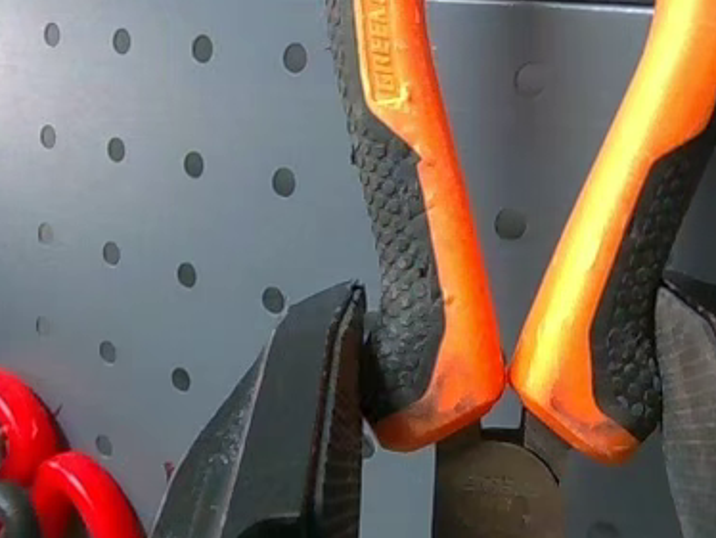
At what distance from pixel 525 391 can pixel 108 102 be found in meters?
0.128

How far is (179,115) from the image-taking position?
0.163 meters

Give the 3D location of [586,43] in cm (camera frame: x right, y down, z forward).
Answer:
(3.6, -3.6, 11.6)

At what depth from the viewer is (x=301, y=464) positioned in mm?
67

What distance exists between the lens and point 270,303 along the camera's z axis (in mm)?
156

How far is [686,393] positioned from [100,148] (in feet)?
0.467

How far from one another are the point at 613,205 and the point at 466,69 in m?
0.054

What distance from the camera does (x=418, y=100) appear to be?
86mm

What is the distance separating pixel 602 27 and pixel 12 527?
169 millimetres

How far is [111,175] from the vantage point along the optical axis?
0.177 m

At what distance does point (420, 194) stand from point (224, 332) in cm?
8.9

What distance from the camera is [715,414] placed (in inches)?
2.87

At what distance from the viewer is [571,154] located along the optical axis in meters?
0.120

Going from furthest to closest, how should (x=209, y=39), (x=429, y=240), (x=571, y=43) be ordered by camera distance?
(x=209, y=39) → (x=571, y=43) → (x=429, y=240)

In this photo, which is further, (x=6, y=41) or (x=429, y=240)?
(x=6, y=41)

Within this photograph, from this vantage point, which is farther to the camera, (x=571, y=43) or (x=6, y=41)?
(x=6, y=41)

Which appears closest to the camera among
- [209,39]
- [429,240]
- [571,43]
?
[429,240]

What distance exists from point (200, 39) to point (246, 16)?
13 millimetres

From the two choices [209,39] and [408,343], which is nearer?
[408,343]

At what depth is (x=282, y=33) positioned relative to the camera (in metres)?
0.145

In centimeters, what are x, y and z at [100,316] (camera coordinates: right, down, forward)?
(-6.1, 1.1, 18.6)

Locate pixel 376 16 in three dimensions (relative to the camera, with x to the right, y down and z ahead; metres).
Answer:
(0.002, -0.029, 0.087)

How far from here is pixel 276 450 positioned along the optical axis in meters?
0.069
